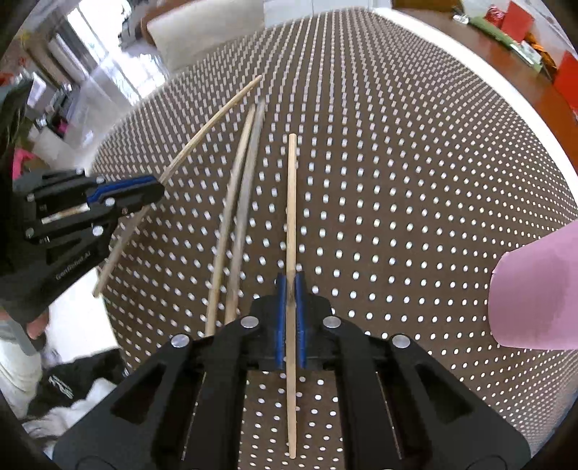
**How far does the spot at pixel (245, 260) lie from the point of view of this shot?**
147 mm

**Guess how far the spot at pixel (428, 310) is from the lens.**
118 mm

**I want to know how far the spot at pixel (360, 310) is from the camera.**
126 mm

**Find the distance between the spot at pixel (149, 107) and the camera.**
222 mm

